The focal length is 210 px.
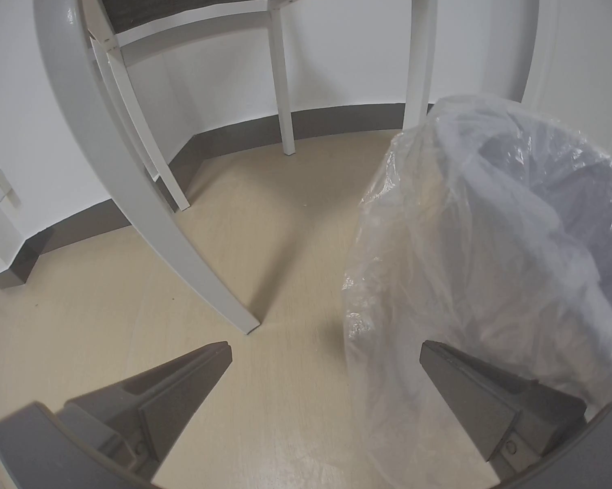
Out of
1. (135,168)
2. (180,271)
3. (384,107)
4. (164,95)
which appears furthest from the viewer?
(384,107)

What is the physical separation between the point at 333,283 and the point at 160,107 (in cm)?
59.1

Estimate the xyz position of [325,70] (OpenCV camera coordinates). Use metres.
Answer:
(0.047, -0.513, 0.506)

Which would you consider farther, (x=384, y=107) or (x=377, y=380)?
(x=384, y=107)

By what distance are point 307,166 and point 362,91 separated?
0.331 meters

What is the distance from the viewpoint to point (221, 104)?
1.785 feet

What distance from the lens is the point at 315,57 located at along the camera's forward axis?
1.558 feet

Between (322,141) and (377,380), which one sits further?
(322,141)

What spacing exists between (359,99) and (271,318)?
2.226ft

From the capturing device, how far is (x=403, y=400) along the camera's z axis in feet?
0.612

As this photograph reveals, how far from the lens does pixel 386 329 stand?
231 mm

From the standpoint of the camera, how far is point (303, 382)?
221mm

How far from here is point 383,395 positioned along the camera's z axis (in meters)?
0.196

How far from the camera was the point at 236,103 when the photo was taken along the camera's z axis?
0.550m

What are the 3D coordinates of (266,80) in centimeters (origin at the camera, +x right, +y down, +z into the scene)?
(-12.5, -47.5, 51.2)

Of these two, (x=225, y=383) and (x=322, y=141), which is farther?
(x=322, y=141)

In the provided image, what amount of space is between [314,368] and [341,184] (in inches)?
14.55

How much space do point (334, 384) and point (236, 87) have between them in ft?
2.402

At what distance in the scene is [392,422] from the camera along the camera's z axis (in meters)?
0.174

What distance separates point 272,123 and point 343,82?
25.5 centimetres

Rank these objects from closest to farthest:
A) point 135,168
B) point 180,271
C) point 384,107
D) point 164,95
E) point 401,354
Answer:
point 135,168 → point 180,271 → point 401,354 → point 164,95 → point 384,107

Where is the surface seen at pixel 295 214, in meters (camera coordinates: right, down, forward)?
(-0.021, -0.060, 0.413)

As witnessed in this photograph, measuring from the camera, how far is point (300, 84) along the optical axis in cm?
53.1
